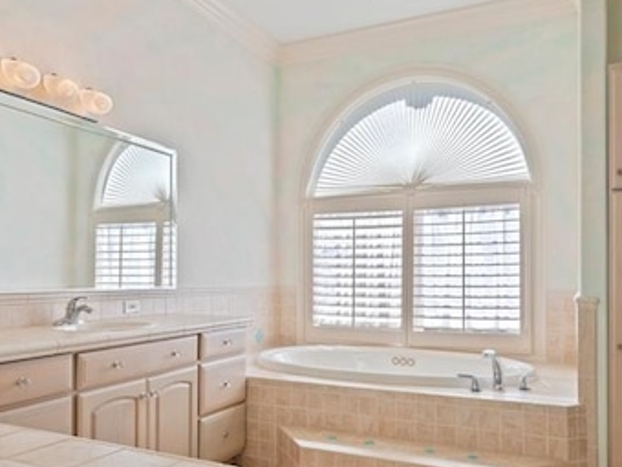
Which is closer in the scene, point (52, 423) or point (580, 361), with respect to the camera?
point (52, 423)

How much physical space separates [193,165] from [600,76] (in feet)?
7.86

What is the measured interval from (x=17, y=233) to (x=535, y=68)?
3.30 metres

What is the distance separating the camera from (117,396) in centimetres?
234

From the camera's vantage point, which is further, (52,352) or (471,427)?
(471,427)

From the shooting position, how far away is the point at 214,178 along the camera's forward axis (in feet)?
12.9

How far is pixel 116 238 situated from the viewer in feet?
10.2

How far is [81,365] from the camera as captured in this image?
2168 millimetres

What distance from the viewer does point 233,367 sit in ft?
10.3

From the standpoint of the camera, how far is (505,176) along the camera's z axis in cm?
391

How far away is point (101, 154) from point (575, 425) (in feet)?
9.05

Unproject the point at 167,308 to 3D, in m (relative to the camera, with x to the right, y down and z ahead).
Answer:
(-0.87, 0.46, 3.40)

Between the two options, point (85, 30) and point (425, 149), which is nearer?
point (85, 30)

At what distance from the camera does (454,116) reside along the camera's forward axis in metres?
4.17

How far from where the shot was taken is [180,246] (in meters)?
3.55

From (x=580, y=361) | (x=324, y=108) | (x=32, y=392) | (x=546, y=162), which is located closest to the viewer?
(x=32, y=392)

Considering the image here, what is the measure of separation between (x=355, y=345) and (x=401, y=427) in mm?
1356

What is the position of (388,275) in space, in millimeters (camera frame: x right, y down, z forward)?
(593, 328, 4218)

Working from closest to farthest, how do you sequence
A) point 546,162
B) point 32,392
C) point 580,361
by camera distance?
point 32,392 → point 580,361 → point 546,162

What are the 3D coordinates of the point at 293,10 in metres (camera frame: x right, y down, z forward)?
(-0.11, -1.53, 4.01)

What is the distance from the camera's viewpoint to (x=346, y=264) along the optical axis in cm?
438

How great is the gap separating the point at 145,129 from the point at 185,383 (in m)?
1.50

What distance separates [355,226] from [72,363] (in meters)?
2.63
